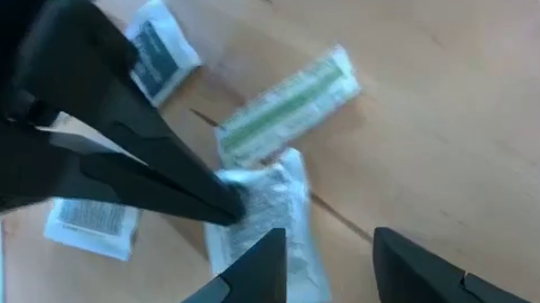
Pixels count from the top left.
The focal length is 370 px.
sideways + vertical offset from gripper axis to the narrow green-striped strip
Reply in plain English.
That's 2.2 cm to the left and 3.2 cm up.

Is the white printed packet at (294,107) leftwards compared to the claw? Yes or no?
Yes

how much further forward from fingertips to the narrow green-striped strip
Reply in plain English.
4.2 cm from the fingertips.

Tool tip moves 6 cm along its heading. Still short of the white printed packet at (294,107) afterwards? Yes or no?
No

What vertical offset, in the gripper frame, lies between the white printed packet at (294,107) and the gripper's approach axis? Reply in plain English.
That's 3.5 cm up, gripper frame.

